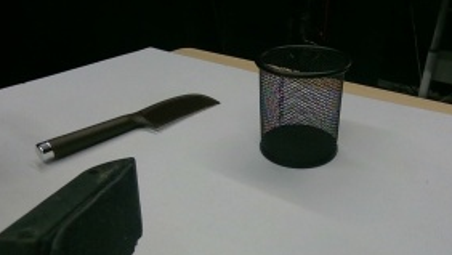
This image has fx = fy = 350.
- Reading the photo row by row from the bottom, which of the cup or the handle would you reach first? Answer in JSON.
- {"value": "the handle"}
- Is the handle closer to the image's right edge than to its left edge? Answer in JSON.
- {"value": "no"}
- If the picture were flipped upside down, would the cup be below the handle? Answer in JSON.
- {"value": "yes"}
- If a visual-servo error is the handle's pixel position minus the cup's, does the x part of that error point left or right? Answer in JSON.
- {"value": "left"}
